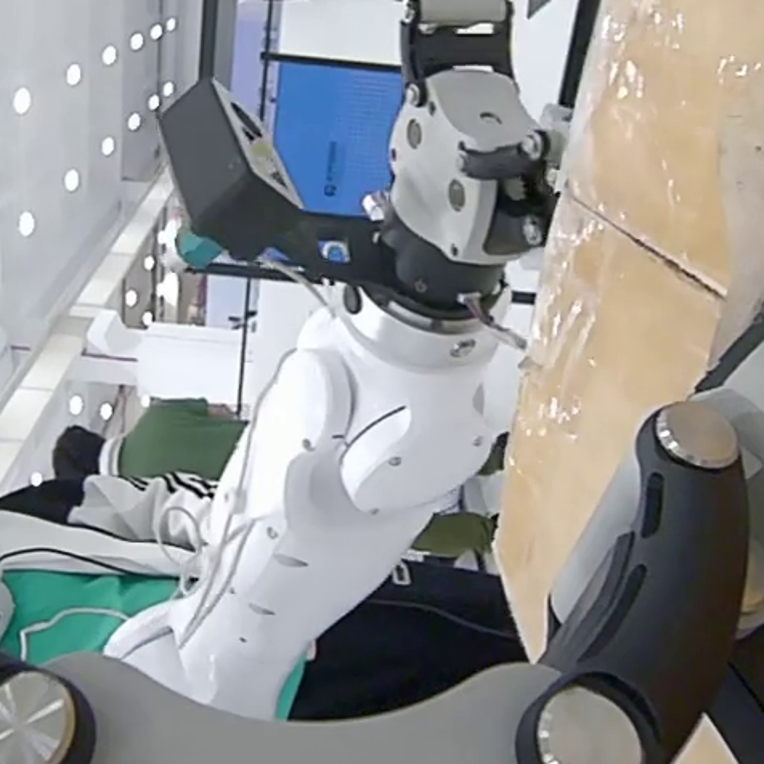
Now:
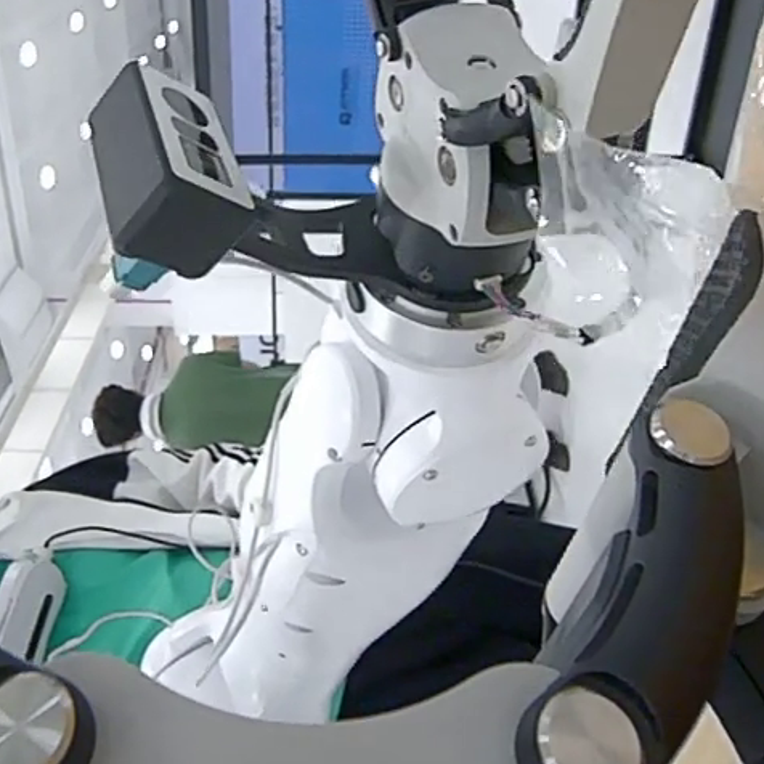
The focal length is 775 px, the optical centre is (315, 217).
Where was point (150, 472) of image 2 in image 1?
[105, 498]
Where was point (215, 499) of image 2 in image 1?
[169, 531]
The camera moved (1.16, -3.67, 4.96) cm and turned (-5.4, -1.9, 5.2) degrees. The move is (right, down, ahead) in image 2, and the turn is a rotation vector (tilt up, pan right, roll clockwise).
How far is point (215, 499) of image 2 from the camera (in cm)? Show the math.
In image 1: (169, 531)
Lens distortion: small
With the camera's turn undone = (169, 531) rotated by (5.4, 1.9, -5.2) degrees = (224, 458)
Disparity in y = 458 - 499 = -41 px
Pixels from centre = 458 - 217 = 241 px
Depth = (focal length * move down - pixels from centre * move ahead) / disparity = (775 * (-3.67) - 241 * 4.96) / (-41) = (-2844.25 - 1195.36) / (-41) = -4039.61 / (-41) = 98.5 cm
